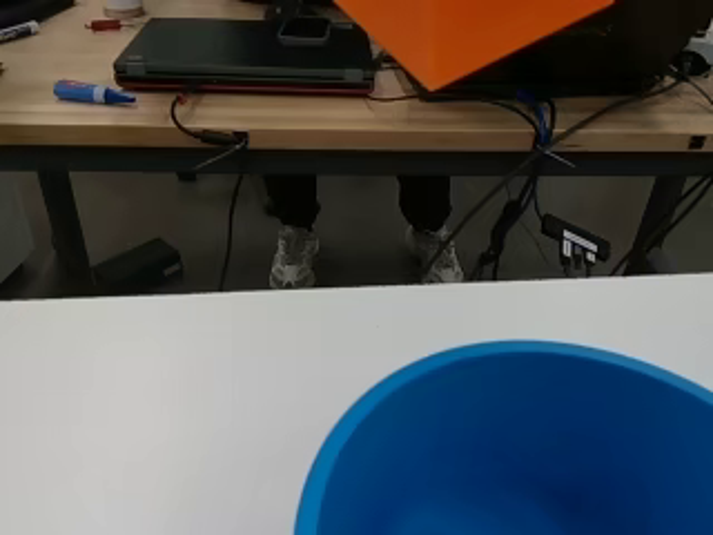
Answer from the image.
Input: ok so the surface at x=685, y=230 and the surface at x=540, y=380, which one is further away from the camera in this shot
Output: surface at x=685, y=230
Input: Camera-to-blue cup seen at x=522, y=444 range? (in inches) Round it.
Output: 11
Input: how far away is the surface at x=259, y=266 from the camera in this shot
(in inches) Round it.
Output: 78
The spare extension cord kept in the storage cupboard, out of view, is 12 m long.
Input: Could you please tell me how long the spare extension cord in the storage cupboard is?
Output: It is 12 m long.
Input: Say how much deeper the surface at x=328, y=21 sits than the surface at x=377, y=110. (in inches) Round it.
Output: 7
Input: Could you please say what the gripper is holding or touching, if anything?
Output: It isn't clear, but an orange object with a pointed corner juts in from the top edge and may be held by the gripper.
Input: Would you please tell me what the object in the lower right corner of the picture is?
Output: It is a round, open blue container, like a bowl or cup.
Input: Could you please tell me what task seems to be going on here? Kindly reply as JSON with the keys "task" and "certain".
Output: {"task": "possibly moving an item into or near a container on a white table", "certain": false}
